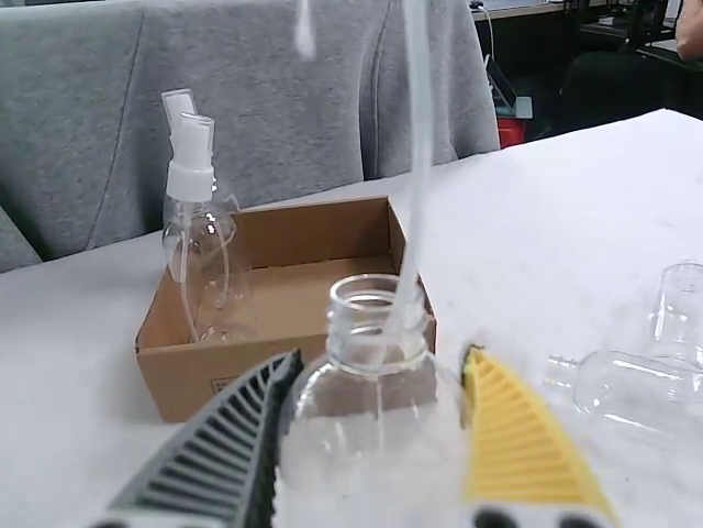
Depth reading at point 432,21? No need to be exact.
Looks like 51 cm.
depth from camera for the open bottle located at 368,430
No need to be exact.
Approximately 11 cm.
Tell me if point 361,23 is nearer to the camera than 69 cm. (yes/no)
yes
